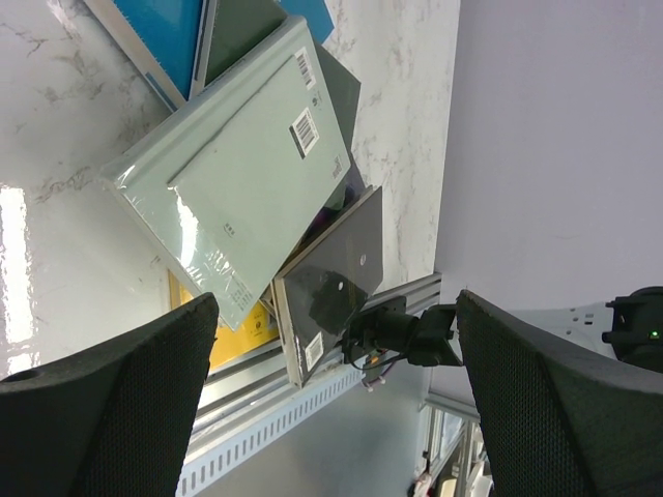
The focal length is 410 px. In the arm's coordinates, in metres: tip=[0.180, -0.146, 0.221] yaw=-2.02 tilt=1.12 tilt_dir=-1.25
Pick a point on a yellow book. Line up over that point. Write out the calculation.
Yellow book: at (259, 328)
Spot straight below the gripper: (63, 243)
Error right in the picture: about 0.164 m
Error up in the picture: about -0.115 m
Picture right, in the arm's axes = (cos(yaw), sin(yaw)) = (cos(-2.02), sin(-2.02)) = (-0.434, -0.901)
Picture up, in the arm's axes = (-sin(yaw), cos(yaw)) = (0.901, -0.434)
Move = error right * picture right + error up * picture up = 0.164 * (-0.434, -0.901) + (-0.115) * (0.901, -0.434) = (-0.175, -0.098) m
New position = tip + move = (0.180, -0.146) + (-0.175, -0.098) = (0.005, -0.244) m
Distance to move = sqrt((-0.175)^2 + (-0.098)^2) = 0.201 m
Lined up to begin with (within 0.02 m)? 0.201 >= 0.02, so no
